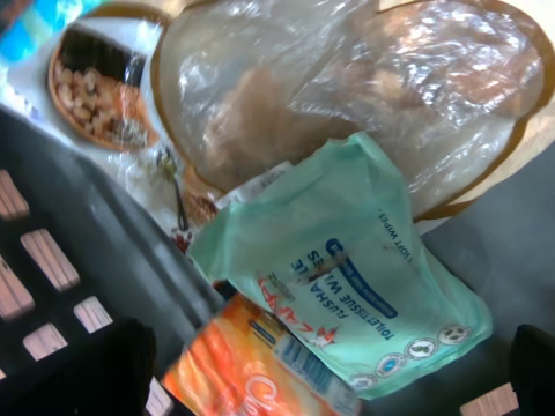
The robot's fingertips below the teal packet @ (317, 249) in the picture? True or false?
True.
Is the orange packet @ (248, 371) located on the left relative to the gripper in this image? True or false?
true
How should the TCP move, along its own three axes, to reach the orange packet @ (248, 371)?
It's 3.0 centimeters left, 5.0 centimeters down and 3.4 centimeters forward in the gripper's frame.
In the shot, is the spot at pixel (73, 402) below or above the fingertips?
The spot at pixel (73, 402) appears below the fingertips in the shot.
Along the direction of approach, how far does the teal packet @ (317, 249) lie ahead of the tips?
Around 3.1 centimeters to go.
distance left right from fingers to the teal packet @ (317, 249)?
Best guess: 0.2 centimeters left.
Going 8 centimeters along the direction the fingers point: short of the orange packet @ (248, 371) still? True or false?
false
